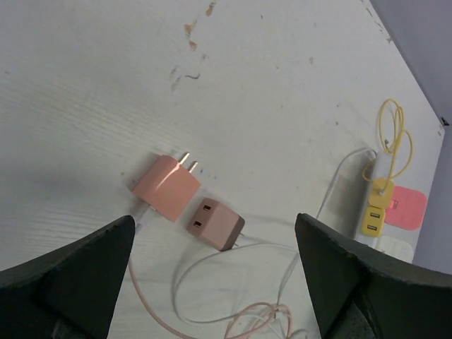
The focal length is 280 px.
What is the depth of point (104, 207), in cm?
22.3
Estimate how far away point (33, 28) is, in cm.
18.0
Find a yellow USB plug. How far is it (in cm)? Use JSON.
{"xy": [372, 225], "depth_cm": 38.6}
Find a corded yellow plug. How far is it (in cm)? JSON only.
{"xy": [380, 198], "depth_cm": 39.2}
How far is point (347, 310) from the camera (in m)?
0.09
